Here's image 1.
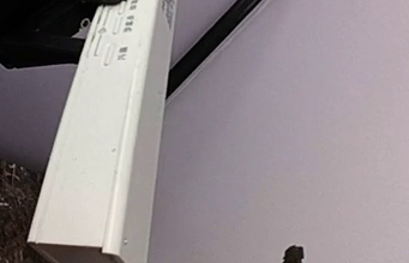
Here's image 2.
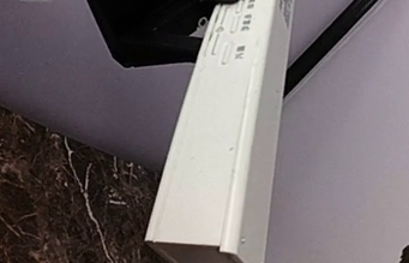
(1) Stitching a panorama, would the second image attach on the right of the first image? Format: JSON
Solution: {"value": "no"}
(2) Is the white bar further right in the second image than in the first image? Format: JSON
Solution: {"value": "yes"}
